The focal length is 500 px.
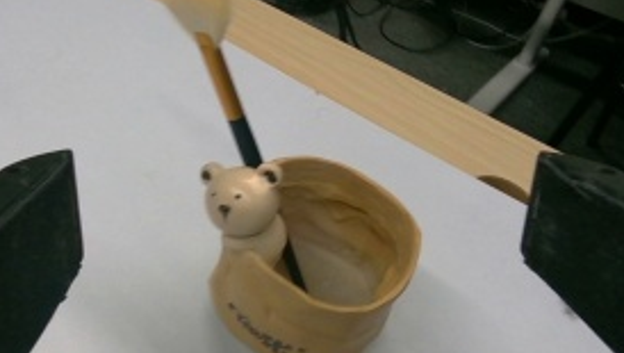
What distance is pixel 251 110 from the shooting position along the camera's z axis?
0.357 meters

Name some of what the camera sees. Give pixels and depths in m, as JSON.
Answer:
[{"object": "wooden spoon", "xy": [217, 62], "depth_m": 0.170}]

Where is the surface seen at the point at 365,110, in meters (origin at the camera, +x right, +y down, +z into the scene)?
(0.042, -0.054, 0.406)

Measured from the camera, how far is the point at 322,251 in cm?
26.3

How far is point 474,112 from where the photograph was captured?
422 mm

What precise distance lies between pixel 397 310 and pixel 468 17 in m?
1.770

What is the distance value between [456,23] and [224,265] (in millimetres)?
1763

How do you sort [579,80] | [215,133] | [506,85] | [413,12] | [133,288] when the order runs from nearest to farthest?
[133,288], [215,133], [506,85], [579,80], [413,12]

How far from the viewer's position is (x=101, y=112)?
1.095ft

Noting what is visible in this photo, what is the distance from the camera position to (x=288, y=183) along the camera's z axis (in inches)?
9.10

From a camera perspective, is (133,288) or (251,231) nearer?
(251,231)

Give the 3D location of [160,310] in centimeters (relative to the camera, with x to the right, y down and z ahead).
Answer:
(-7.6, 6.7, 24.7)

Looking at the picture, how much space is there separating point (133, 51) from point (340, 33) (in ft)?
4.348

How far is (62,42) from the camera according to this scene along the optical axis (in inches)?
15.03

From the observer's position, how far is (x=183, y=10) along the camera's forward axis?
159 millimetres

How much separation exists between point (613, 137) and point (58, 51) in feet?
4.973

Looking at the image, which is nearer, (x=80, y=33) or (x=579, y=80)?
(x=80, y=33)

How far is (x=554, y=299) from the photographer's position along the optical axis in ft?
0.931
